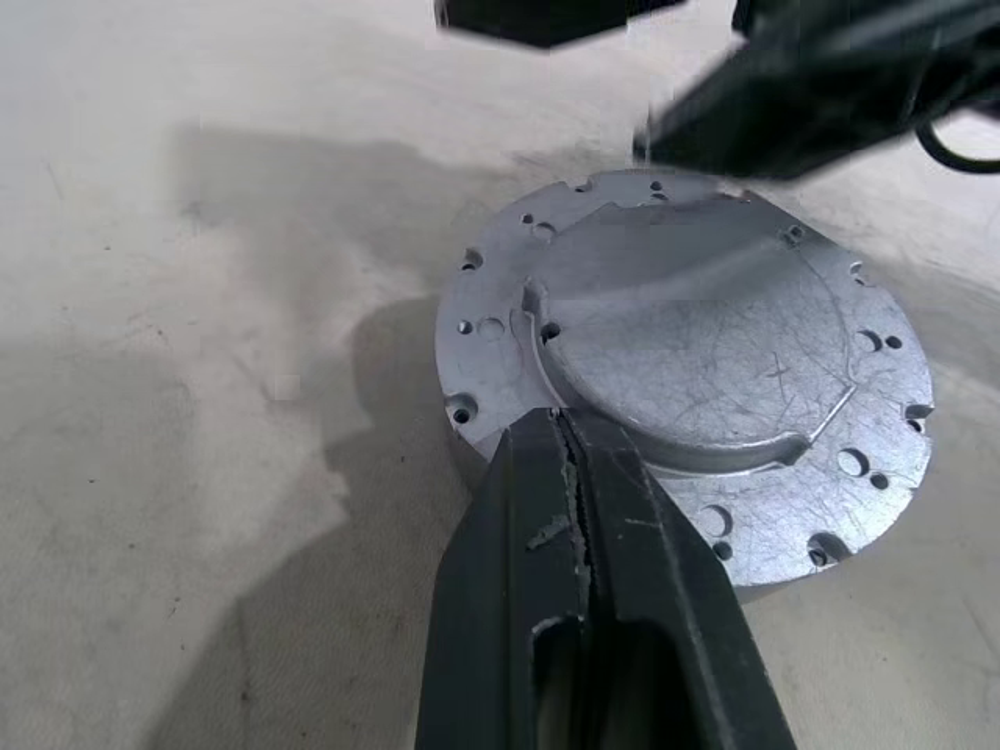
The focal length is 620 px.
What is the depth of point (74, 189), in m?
0.169
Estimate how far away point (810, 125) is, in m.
0.106
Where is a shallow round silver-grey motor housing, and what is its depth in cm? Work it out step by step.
Position in the image: (664, 303)
Edge pixels: (456, 276), (927, 461)
Size in pixels = √((927 − 456)² + (461 − 276)²) = 506 px
Actual size ≈ 9.2 cm
Depth = focal length × actual size / size in pixels = 620 × 9.2 / 506 = 11.3 cm
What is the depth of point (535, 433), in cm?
9.0
